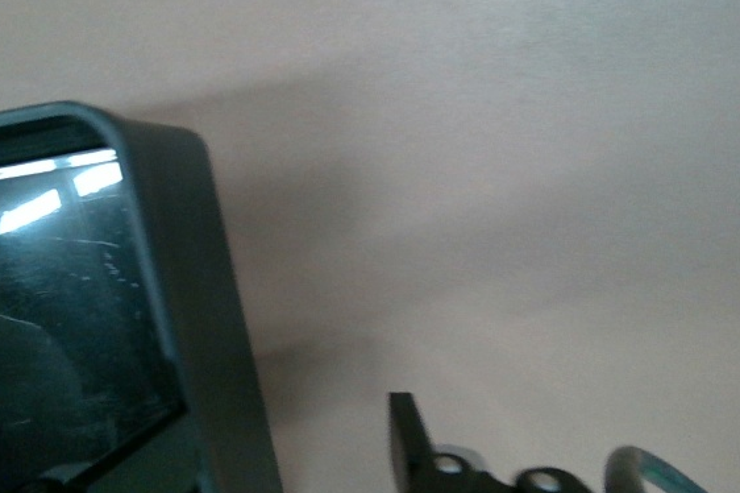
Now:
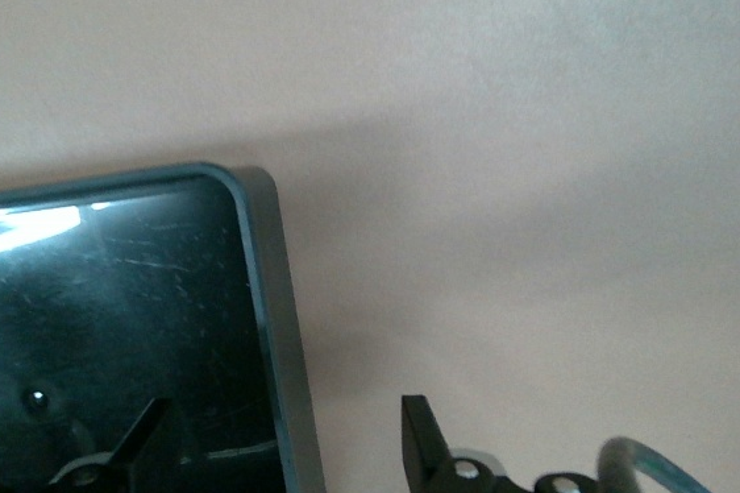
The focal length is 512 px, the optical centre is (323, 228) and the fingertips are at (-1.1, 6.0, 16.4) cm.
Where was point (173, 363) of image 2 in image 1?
[108, 348]
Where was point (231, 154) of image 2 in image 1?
[162, 115]
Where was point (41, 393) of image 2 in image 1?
out of view
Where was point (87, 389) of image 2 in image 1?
[18, 380]
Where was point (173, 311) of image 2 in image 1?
[104, 292]
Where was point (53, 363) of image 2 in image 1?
out of view
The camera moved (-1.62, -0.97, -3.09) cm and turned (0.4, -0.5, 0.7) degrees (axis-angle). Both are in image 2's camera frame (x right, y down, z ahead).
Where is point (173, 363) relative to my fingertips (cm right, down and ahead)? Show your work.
Match in image 1: (108, 348)
Lens distortion: small
Corrected for the turn = (108, 348) rotated by (-0.4, 0.5, -0.7) degrees = (114, 354)
Disparity in x = 114 - 173 = -59 px
Pixels from centre = 114 - 323 = -209 px
Depth = (focal length · move right - pixels from centre · move ahead) / disparity = (512 · (-1.62) - (-209) · (-3.09)) / (-59) = (-829.44 - 645.81) / (-59) = -1475.25 / (-59) = 25.0 cm
Right of the camera = (x - centre x) · depth / focal length = (173 - 323) · 25.0 / 512 = -7.3 cm
Down from the camera = (y - centre y) · depth / focal length = (363 - 228) · 25.0 / 512 = 6.6 cm
Offset = (right, down, depth) - fingertips = (-7.3, 6.6, 25.0) - (-1.1, 6.0, 16.4) = (-6.2, 0.6, 8.6) cm
Between the fingers? no
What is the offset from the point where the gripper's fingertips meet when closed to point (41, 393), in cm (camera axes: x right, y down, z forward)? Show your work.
Match in image 1: out of view, so can't triangulate
Depth ≈ 25.4 cm
Right of the camera ≈ -14.2 cm
Down from the camera ≈ 8.3 cm
Offset = (right, down, depth) - fingertips = (-14.2, 8.3, 25.4) - (-1.1, 6.0, 16.4) = (-13.1, 2.3, 9.0) cm
Between the fingers? no
